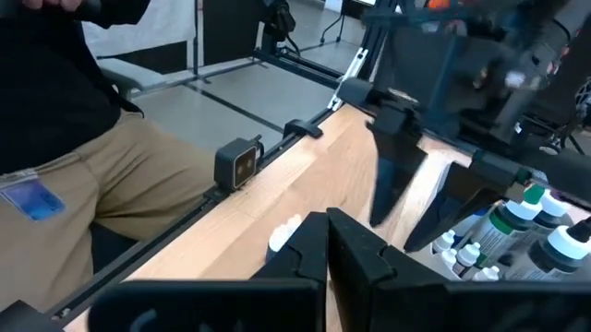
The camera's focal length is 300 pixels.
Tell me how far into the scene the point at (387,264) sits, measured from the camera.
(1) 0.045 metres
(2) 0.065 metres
(2)

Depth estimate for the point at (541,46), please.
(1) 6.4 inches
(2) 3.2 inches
(1)

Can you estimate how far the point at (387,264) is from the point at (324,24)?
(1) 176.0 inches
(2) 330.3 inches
(1)

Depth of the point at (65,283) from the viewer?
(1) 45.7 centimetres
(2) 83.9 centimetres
(1)

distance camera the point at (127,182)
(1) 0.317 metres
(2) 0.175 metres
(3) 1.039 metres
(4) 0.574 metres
(4)

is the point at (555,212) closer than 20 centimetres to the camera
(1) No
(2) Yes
(1)

